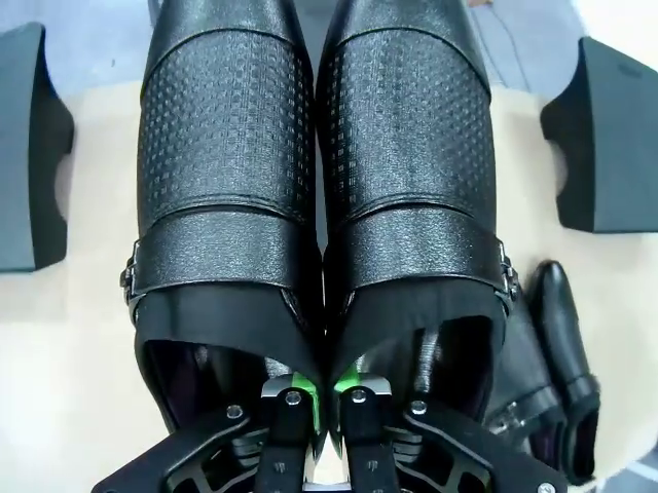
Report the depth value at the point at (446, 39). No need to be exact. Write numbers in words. one hundred twenty-one millimetres
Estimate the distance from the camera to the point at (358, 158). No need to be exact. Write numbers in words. one hundred eighteen millimetres
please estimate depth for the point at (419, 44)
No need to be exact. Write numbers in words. one hundred eighteen millimetres
